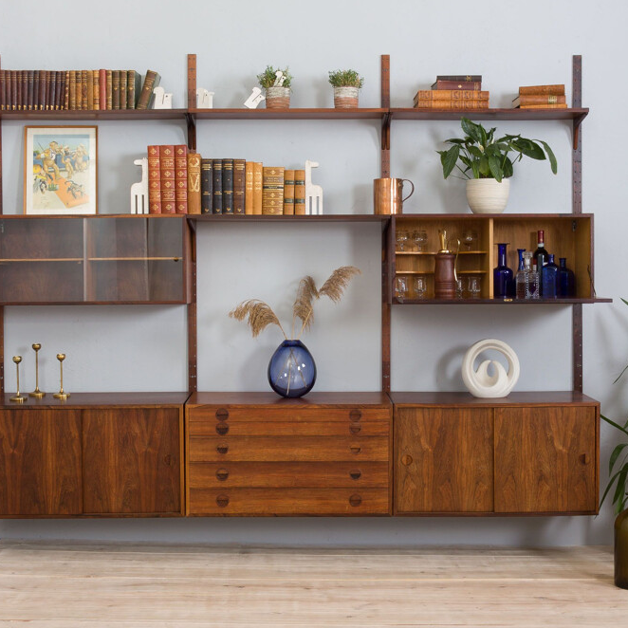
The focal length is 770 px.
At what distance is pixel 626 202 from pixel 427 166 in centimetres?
99

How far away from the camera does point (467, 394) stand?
3.78 meters

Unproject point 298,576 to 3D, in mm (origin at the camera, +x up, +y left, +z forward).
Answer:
(-1129, 68, 3340)

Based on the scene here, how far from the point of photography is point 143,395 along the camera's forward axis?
146 inches

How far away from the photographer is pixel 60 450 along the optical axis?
11.1 ft

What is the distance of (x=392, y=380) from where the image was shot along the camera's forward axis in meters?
3.82

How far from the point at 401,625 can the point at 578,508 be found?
1.09 meters

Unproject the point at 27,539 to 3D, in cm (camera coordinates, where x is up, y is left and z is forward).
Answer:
(-110, 139, 374)

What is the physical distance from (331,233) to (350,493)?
1240mm

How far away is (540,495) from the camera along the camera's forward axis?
347 cm

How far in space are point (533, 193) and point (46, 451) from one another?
2.58 m

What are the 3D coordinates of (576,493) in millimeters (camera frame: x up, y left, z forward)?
(-796, -1161, 3467)

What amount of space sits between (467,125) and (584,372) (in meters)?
1.35

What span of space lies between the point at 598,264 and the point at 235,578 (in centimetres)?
226

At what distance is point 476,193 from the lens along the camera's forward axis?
11.7 ft

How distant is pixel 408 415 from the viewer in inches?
136

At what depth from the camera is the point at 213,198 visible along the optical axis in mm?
3509

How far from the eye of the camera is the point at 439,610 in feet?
9.80
